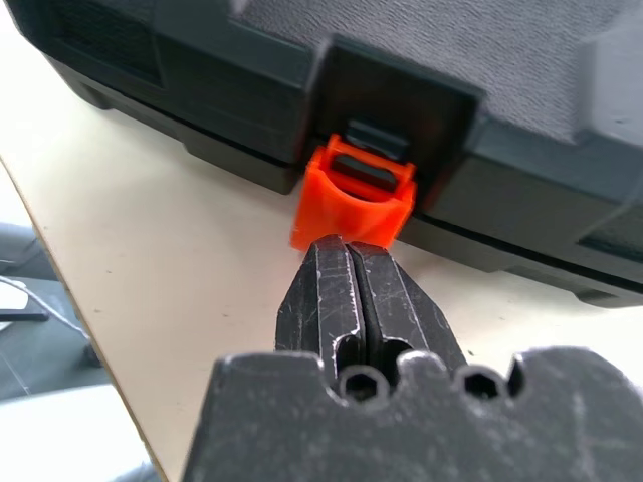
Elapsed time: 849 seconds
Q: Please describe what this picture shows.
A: A dark gripper points towards the orange latch of a black plastic case that rests on a pale tabletop.
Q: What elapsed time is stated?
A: 849 seconds
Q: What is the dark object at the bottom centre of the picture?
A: A robotic gripper
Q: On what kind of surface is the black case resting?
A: A light-coloured flat surface
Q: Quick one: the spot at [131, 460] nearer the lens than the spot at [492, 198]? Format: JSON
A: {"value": false}
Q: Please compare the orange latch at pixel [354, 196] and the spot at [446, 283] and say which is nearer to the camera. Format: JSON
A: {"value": "orange latch at pixel [354, 196]"}
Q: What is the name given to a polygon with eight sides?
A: A polygon with eight sides is called an octagon.
